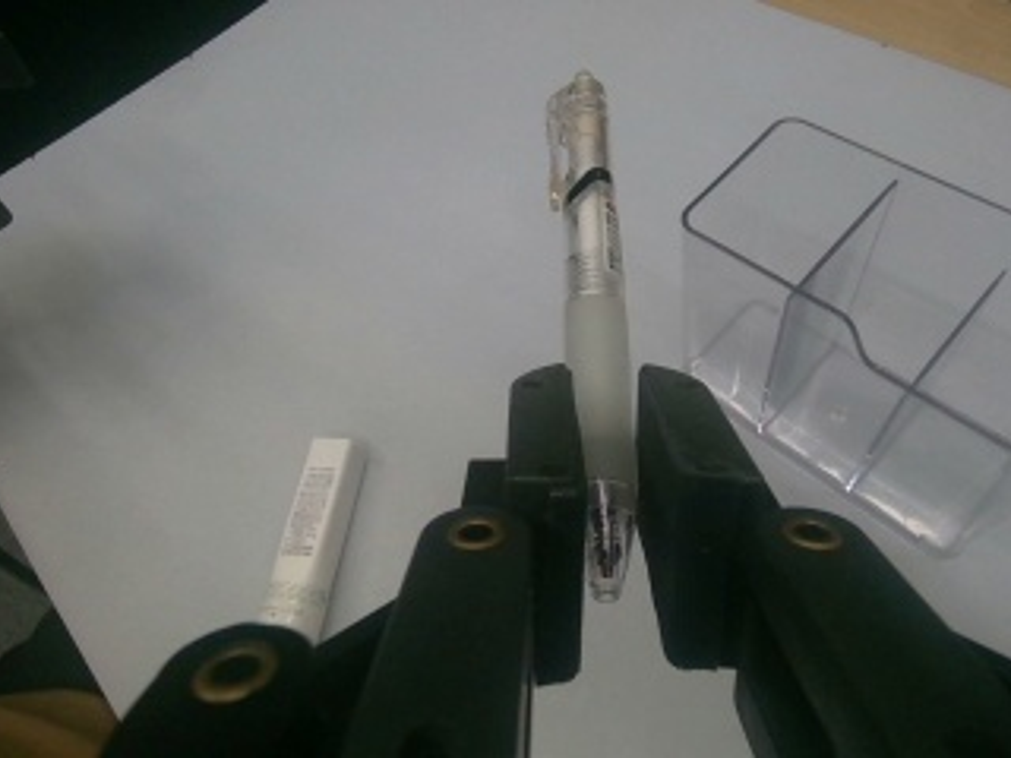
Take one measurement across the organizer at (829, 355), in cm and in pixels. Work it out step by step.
True size ≈ 11.5 cm
Opposite edges: (805, 467), (984, 199)
Apparent size = √((984 − 805)² + (467 − 199)²) = 322 px
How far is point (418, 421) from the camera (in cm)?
31.7
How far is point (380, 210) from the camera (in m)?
0.39
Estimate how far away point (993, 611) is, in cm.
23.9
